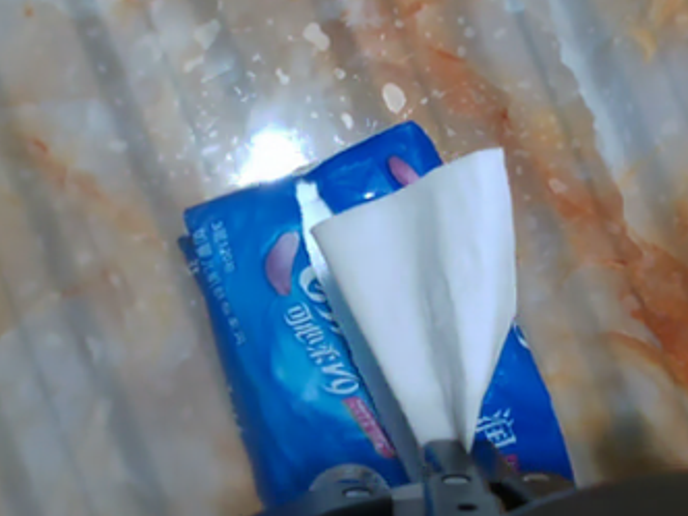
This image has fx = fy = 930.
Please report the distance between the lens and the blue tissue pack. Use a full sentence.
Measured from the camera, the blue tissue pack is 30.4 centimeters away.
